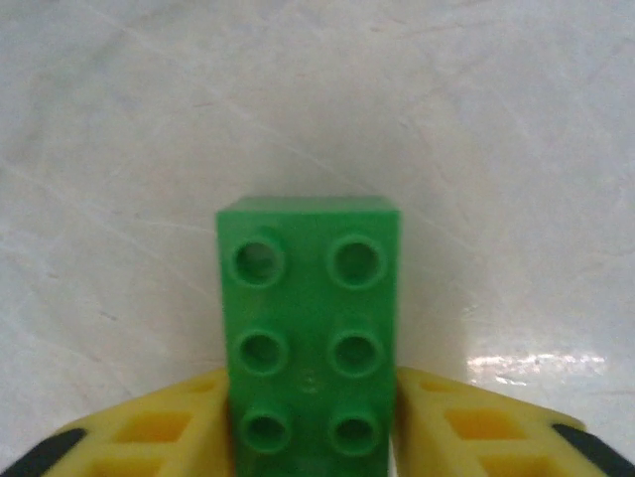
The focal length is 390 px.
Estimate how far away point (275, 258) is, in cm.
6.7
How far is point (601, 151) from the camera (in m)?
0.078
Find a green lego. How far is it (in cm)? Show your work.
Pixel: (310, 265)
Endpoints: (225, 336), (393, 336)
Size in the image = 393 - 225 = 168 px
Actual size ≈ 3.0 cm
Distance from the camera = focal length × actual size / size in the image = 390 × 3.0 / 168 = 7.0 cm
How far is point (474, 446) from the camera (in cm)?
5.8
